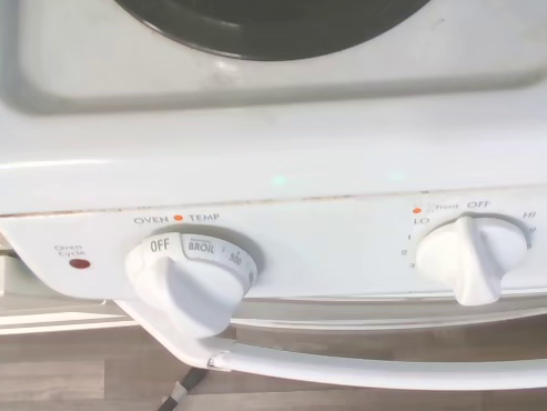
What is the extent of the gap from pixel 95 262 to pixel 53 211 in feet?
0.137

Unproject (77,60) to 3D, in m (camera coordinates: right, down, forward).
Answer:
(-0.083, -0.061, 0.287)

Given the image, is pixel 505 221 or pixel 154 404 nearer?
pixel 505 221

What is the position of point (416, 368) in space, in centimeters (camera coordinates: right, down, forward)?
(8.5, 9.6, 38.9)

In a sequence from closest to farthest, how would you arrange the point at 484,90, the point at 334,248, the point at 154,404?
the point at 484,90 → the point at 334,248 → the point at 154,404

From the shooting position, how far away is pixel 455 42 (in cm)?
27.8

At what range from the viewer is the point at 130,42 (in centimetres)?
28.7

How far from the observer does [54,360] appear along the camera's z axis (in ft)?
3.949

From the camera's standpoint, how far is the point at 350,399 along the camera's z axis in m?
1.145

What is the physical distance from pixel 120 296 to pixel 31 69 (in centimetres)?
12.4

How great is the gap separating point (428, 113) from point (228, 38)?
0.090 metres

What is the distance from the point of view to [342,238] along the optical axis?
308 millimetres

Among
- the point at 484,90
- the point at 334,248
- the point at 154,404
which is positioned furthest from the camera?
the point at 154,404

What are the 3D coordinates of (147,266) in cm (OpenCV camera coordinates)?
(-5.6, 2.7, 29.6)

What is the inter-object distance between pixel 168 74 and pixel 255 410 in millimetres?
962

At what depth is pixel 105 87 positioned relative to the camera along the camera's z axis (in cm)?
28.4

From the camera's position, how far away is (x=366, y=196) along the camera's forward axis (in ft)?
0.925

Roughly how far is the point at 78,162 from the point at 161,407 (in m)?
0.964

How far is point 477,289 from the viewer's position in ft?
0.972

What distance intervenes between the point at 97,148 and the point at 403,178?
0.124 metres

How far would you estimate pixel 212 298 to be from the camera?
305 millimetres

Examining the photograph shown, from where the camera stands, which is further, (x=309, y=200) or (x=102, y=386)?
(x=102, y=386)

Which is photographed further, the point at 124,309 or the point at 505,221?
the point at 124,309
